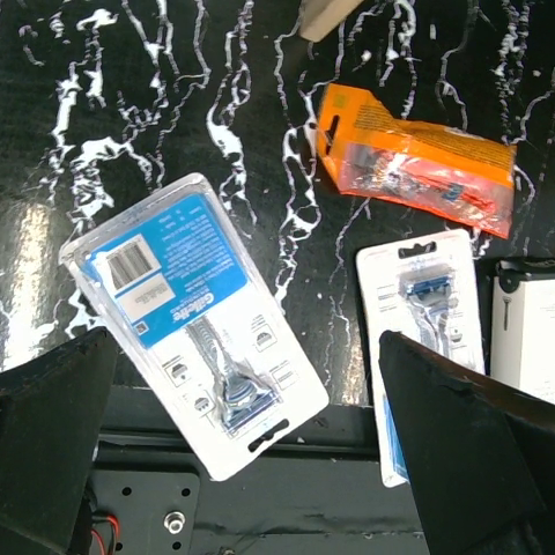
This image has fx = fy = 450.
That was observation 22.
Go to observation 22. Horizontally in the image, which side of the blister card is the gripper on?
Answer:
right
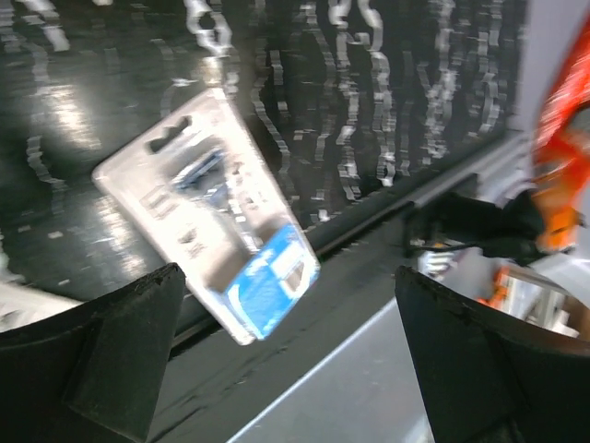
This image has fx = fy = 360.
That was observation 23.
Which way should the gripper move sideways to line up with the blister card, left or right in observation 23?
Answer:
left
